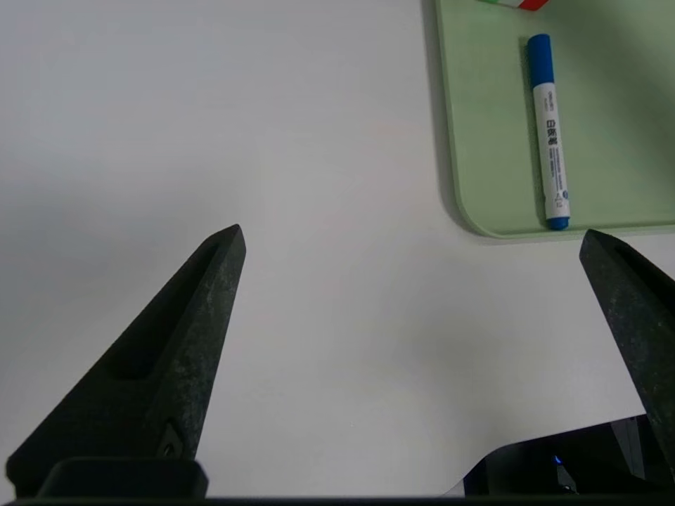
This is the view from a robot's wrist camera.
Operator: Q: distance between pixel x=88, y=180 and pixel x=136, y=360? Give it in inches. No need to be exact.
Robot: 9
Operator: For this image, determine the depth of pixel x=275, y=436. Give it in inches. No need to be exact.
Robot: 11
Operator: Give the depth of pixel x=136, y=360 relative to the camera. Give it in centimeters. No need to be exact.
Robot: 8
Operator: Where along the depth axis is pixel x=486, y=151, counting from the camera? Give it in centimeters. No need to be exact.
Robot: 32
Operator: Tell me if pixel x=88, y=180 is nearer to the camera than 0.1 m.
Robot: no
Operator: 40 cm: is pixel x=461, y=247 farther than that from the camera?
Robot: no
